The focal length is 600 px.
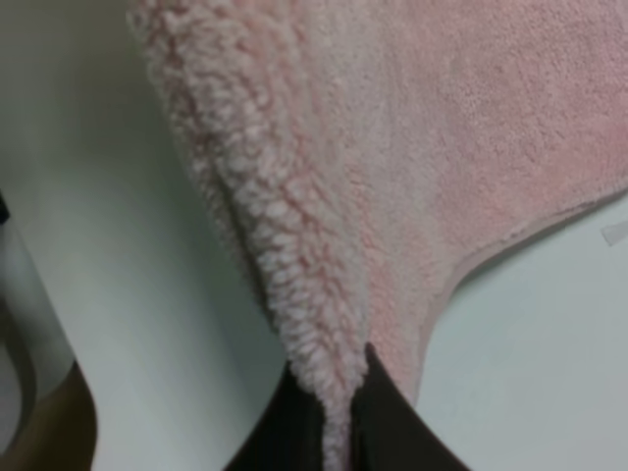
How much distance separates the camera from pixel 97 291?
26.8cm

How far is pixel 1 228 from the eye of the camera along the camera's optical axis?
0.847ft

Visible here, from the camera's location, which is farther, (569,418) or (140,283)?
(569,418)

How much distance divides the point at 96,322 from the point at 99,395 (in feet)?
0.110

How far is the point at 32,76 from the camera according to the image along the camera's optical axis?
256 millimetres

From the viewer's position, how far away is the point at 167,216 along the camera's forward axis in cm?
27.0

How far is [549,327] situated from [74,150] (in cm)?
24.6

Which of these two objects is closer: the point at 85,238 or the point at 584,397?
the point at 85,238

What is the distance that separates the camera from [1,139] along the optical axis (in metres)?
0.256

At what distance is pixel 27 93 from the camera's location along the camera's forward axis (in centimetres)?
25.6

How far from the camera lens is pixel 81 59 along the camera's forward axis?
26.0 centimetres

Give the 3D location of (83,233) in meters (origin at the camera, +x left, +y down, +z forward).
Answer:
(0.102, -0.002, 0.265)

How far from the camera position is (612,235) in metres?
0.313

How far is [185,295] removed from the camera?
27.4cm

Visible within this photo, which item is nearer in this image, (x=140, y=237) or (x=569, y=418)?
(x=140, y=237)

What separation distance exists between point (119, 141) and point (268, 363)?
0.399ft

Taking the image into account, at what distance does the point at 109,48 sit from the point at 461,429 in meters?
0.247

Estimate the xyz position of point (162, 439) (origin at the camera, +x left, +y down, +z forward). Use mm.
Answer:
(71, 93, 277)

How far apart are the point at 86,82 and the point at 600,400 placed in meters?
0.300

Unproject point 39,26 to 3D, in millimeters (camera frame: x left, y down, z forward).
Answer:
(117, -90, 255)

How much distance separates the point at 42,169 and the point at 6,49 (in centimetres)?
5.1
